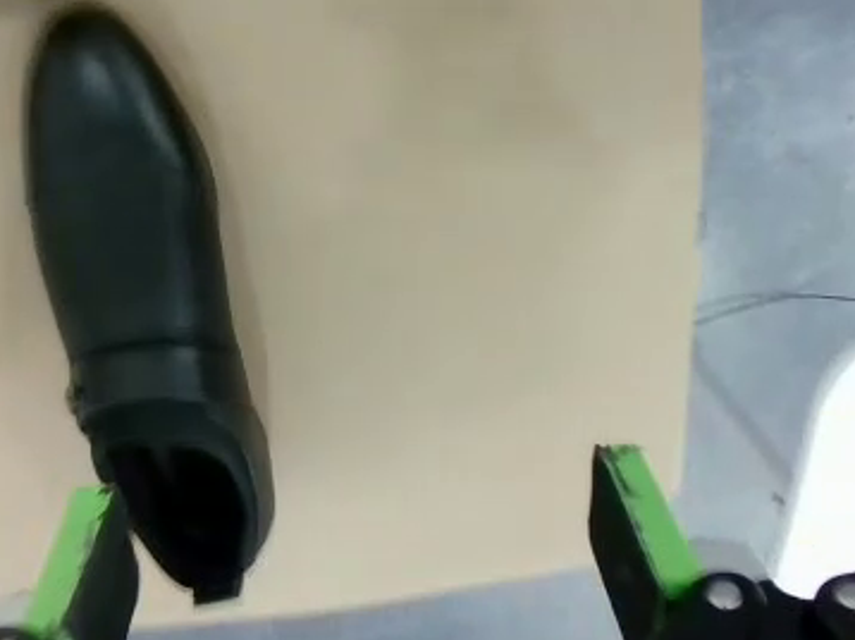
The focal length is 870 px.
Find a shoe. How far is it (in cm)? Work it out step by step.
Location: (120, 182)
Edge pixels: (58, 323), (225, 290)
Size in the image = √((225 − 58)² + (323 − 290)²) = 170 px
Physical size ≈ 7.4 cm
Depth = focal length × physical size ÷ size in the image = 870 × 7.4 ÷ 170 = 37.9 cm
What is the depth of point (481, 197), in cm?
41.2
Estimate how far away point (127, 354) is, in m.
0.336
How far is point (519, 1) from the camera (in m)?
0.379
